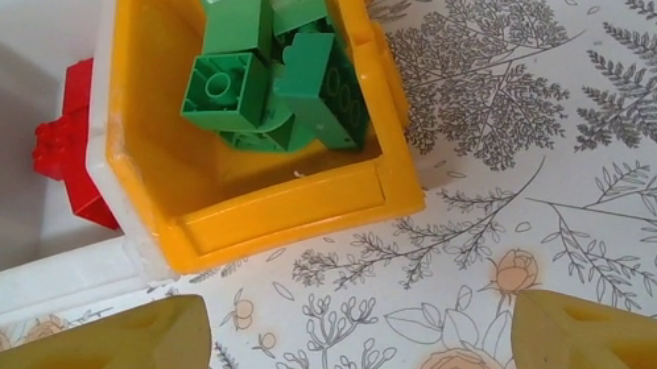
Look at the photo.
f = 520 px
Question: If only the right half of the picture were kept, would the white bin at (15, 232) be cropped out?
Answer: yes

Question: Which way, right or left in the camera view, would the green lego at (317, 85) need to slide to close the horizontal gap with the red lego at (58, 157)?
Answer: left

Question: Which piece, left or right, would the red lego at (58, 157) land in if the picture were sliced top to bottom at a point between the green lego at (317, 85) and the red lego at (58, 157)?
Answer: left

